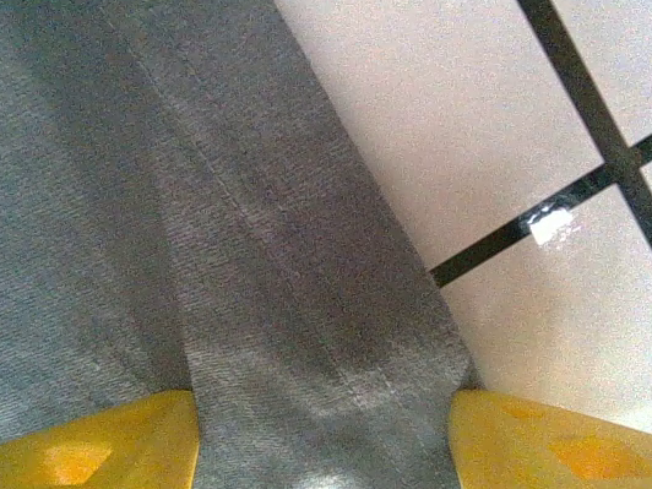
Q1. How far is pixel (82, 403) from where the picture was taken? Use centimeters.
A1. Depth: 9.3 centimeters.

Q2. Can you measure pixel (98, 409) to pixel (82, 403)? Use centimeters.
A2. Around 0.3 centimeters.

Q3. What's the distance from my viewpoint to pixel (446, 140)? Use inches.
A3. Roughly 2.9 inches from the viewpoint.

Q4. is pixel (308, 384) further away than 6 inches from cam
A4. No.

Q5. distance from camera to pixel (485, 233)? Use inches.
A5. About 3.2 inches from the camera.

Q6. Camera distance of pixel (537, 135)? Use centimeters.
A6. Its depth is about 7.4 centimeters.

